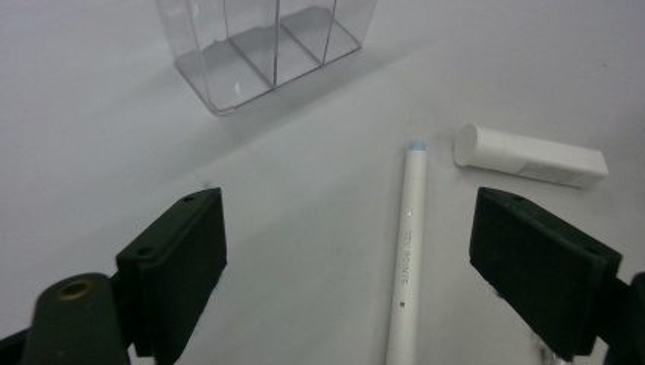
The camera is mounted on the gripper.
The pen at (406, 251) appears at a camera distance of 16.8 centimeters.
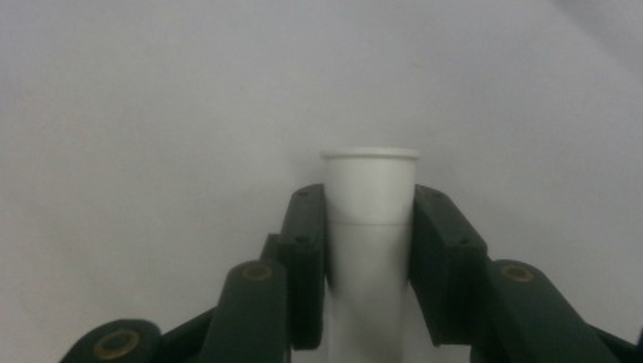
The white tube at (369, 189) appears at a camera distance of 7.3 centimeters.
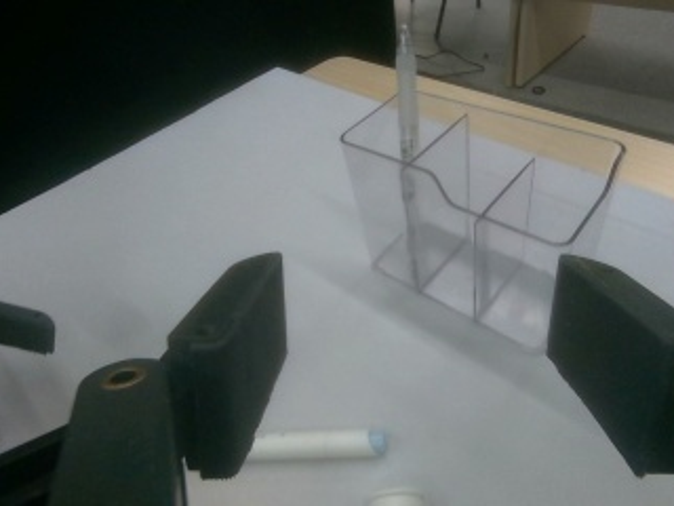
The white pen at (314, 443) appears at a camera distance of 22.7 centimeters.
